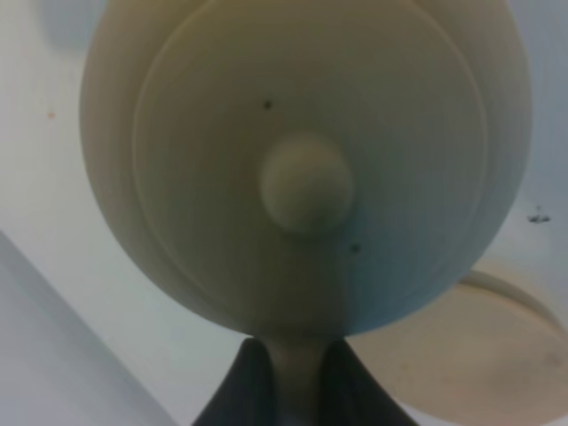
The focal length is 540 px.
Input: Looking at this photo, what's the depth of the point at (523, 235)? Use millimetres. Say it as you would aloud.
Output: Two hundred thirty millimetres
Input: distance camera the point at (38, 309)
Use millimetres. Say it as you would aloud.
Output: Three hundred eighty-three millimetres
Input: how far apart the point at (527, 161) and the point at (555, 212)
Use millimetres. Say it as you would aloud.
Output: Thirty-two millimetres
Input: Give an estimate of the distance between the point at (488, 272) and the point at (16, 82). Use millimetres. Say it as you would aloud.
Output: Two hundred forty millimetres
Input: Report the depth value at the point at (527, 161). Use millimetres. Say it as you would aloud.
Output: One hundred ninety-seven millimetres
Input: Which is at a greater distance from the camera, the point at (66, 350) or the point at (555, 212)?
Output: The point at (66, 350)
